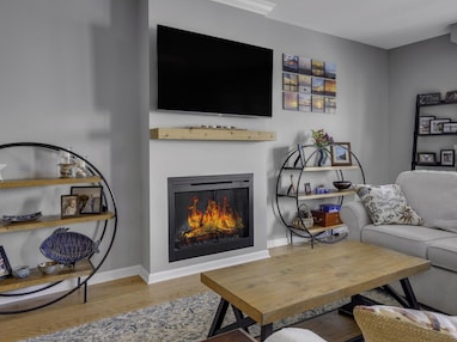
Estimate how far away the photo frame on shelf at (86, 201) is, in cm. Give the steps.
Edge pixels: (70, 193), (104, 193)
Actual size ≈ 26.8 cm
Apparent size = 104 - 70 = 34 px
Focal length ≈ 360 px
Depth = focal length · actual size / apparent size = 360 · 26.8 / 34 = 283.8 cm
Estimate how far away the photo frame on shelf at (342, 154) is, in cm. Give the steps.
Edge pixels: (341, 142), (341, 166)
Actual size ≈ 30.6 cm
Apparent size = 166 - 142 = 24 px
Depth = focal length · actual size / apparent size = 360 · 30.6 / 24 = 459.0 cm
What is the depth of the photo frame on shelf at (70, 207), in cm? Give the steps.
Edge pixels: (69, 194), (69, 217)
Actual size ≈ 17.9 cm
Apparent size = 217 - 194 = 23 px
Depth = focal length · actual size / apparent size = 360 · 17.9 / 23 = 280.2 cm
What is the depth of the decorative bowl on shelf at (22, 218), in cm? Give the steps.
Edge pixels: (2, 220), (42, 215)
Actual size ≈ 28.8 cm
Apparent size = √((42 - 2)² + (220 - 215)²) = 40 px
Depth = focal length · actual size / apparent size = 360 · 28.8 / 40 = 259.2 cm
